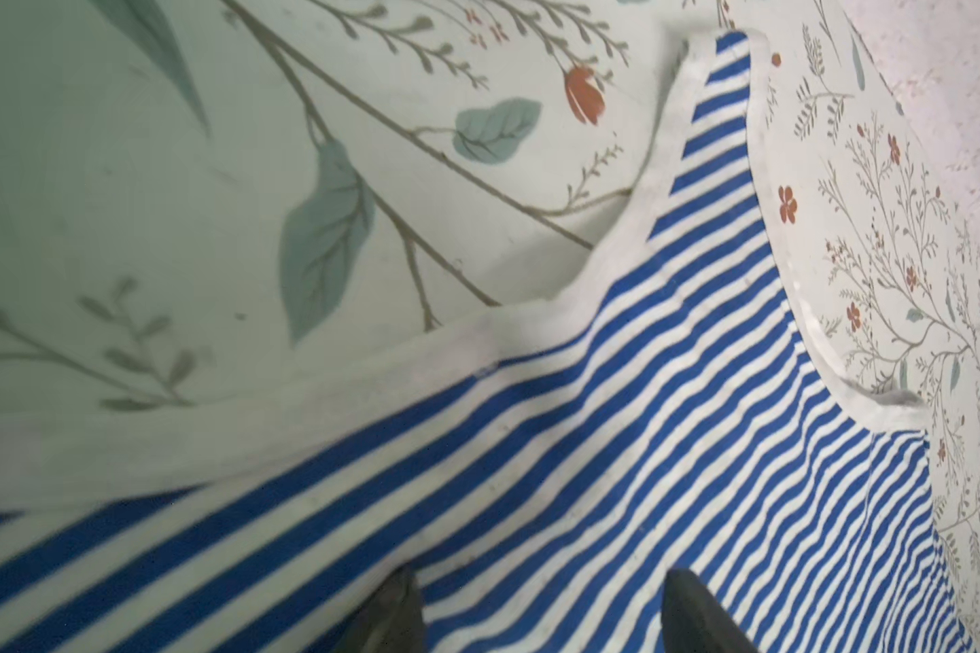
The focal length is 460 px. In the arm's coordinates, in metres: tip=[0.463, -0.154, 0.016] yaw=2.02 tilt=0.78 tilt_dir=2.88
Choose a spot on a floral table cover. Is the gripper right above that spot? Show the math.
Floral table cover: at (279, 145)
Spot straight below the gripper: (510, 574)
Error right in the image ≈ -0.050 m
Error up in the image ≈ 0.084 m
Image right, in the arm's axes = (cos(yaw), sin(yaw)) = (cos(2.02), sin(2.02)) = (-0.434, 0.901)
Image up, in the arm's axes = (-sin(yaw), cos(yaw)) = (-0.901, -0.434)
Move = error right × image right + error up × image up = -0.050 × (-0.434, 0.901) + 0.084 × (-0.901, -0.434) = (-0.054, -0.082) m
Target = tip + move = (0.463, -0.154) + (-0.054, -0.082) = (0.409, -0.236) m
Distance to move = √((-0.054)² + (-0.082)²) = 0.098 m
Lined up (within 0.02 m)? 0.098 ≥ 0.02, so no
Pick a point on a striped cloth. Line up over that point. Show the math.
Striped cloth: at (655, 443)
Spot straight below the gripper: (510, 574)
Error right in the image ≈ 0.048 m
Error up in the image ≈ 0.024 m
Image right, in the arm's axes = (cos(yaw), sin(yaw)) = (cos(2.02), sin(2.02)) = (-0.434, 0.901)
Image up, in the arm's axes = (-sin(yaw), cos(yaw)) = (-0.901, -0.434)
Move = error right × image right + error up × image up = 0.048 × (-0.434, 0.901) + 0.024 × (-0.901, -0.434) = (-0.042, 0.033) m
Target = tip + move = (0.463, -0.154) + (-0.042, 0.033) = (0.421, -0.121) m
Distance to move = √((-0.042)² + 0.033²) = 0.053 m
Lined up before moving (within 0.02 m)? 0.053 ≥ 0.02, so no
